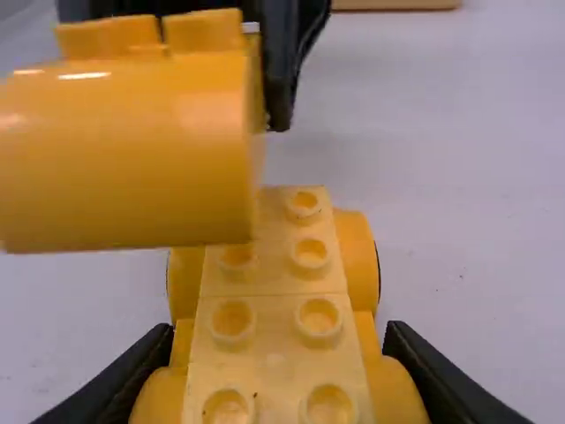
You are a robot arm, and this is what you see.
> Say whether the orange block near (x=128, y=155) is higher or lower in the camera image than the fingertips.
Higher.
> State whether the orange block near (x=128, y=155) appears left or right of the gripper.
Left.
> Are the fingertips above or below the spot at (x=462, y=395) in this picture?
Above.
